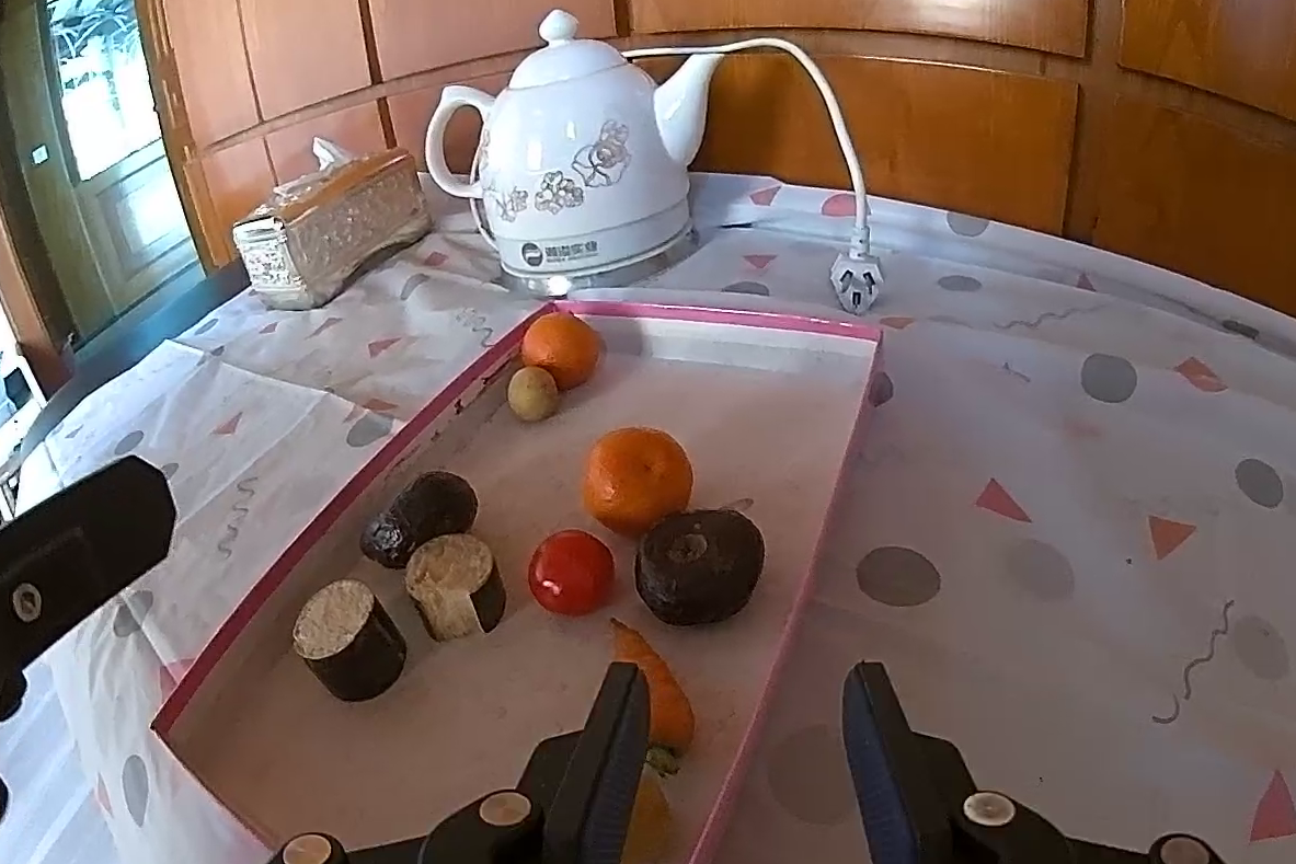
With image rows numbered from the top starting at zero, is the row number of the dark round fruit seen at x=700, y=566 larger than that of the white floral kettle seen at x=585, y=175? Yes
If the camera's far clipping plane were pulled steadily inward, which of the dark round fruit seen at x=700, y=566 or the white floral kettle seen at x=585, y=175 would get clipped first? The white floral kettle
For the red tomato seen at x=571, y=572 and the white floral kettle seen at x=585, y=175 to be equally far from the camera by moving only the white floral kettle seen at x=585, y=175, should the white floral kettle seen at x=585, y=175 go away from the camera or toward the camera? Toward the camera
